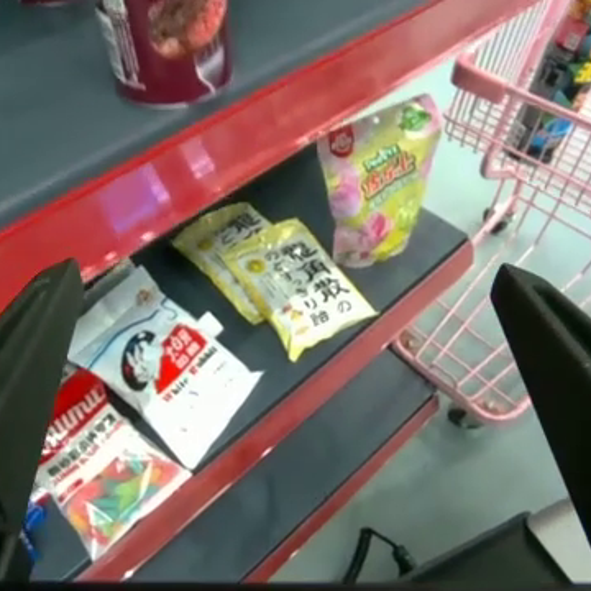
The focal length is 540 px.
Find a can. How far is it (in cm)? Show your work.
Position in the image: (164, 33)
Edge pixels: (109, 53), (230, 53)
Size in pixels = 230 - 109 = 121 px
Actual size: about 6.1 cm
Distance from the camera = focal length * actual size / size in pixels = 540 * 6.1 / 121 = 27.2 cm
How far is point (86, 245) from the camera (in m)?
0.258
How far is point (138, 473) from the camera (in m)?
0.578
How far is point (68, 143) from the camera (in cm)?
26.6
